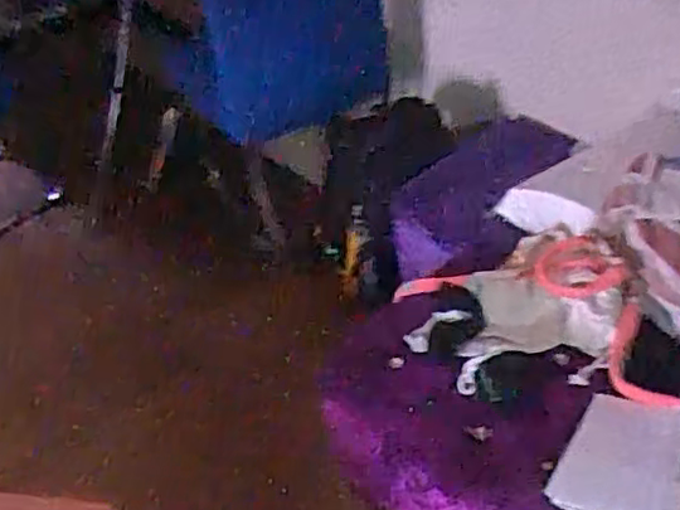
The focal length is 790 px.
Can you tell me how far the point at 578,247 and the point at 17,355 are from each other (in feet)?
2.88

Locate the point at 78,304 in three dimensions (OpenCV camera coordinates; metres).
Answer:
(-0.385, 0.072, 1.202)

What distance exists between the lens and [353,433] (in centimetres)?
129.9

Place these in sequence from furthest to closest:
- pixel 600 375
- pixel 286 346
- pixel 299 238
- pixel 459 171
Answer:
pixel 299 238 > pixel 459 171 > pixel 286 346 > pixel 600 375

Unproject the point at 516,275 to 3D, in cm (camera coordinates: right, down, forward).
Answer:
(29.4, 3.4, 129.5)

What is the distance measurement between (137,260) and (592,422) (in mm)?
735

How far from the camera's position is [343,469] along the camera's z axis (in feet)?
4.27

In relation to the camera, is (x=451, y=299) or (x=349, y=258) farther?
(x=349, y=258)

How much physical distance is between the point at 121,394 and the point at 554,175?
0.84 meters

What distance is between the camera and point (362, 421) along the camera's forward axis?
130.1cm

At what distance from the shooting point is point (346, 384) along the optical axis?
131.2 centimetres

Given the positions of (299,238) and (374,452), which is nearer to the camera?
(374,452)

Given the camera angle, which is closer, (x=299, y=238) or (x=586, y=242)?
(x=586, y=242)

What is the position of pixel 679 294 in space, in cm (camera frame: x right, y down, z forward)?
(51.7, 6.0, 116.9)

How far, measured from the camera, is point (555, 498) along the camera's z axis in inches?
40.38

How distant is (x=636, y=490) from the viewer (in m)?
1.01

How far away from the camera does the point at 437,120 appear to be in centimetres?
165.3

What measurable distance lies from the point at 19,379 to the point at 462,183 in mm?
899

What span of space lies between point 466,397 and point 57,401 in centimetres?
64.3

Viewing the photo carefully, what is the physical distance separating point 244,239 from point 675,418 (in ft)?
2.73

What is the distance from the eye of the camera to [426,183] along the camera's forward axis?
1.64m

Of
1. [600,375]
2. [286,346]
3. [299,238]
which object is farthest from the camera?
[299,238]

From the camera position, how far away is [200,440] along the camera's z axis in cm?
135.5
